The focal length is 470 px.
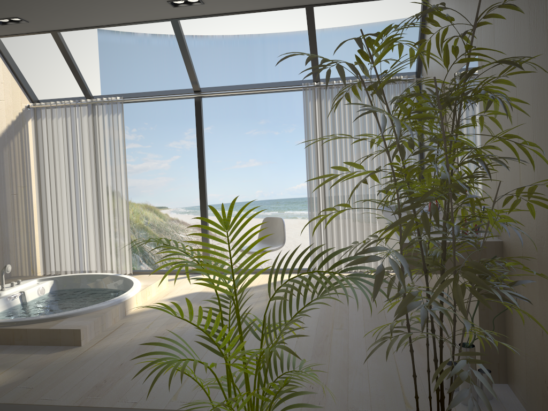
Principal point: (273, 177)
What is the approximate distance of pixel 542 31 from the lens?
1904 mm

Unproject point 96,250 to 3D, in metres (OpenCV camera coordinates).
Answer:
(-2.10, 0.86, 5.59)

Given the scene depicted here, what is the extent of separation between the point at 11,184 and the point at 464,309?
540 centimetres

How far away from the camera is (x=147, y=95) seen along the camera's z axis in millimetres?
5540

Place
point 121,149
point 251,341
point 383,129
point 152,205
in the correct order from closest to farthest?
1. point 383,129
2. point 251,341
3. point 121,149
4. point 152,205

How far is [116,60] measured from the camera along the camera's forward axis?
571 inches

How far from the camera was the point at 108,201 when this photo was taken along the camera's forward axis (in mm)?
5530

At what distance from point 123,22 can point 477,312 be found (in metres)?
4.16

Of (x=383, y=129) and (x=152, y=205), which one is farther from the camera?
(x=152, y=205)

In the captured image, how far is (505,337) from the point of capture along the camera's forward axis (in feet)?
8.35

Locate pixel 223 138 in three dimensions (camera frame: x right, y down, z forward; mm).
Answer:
(-1667, -1259, 15611)

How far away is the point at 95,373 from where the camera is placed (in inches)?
116

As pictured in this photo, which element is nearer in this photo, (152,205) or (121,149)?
(121,149)

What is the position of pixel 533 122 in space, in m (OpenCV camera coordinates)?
(1.12, -0.23, 2.04)

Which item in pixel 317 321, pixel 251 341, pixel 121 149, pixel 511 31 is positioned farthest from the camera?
pixel 121 149

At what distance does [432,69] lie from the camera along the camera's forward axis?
4363 mm

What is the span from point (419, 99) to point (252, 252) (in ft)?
11.7

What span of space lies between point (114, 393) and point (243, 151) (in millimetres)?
13180

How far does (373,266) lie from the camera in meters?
5.14

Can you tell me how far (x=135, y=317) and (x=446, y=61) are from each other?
3.55 meters

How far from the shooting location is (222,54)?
15.5m

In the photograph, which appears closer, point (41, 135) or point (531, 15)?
point (531, 15)

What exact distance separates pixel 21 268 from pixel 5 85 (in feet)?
6.82
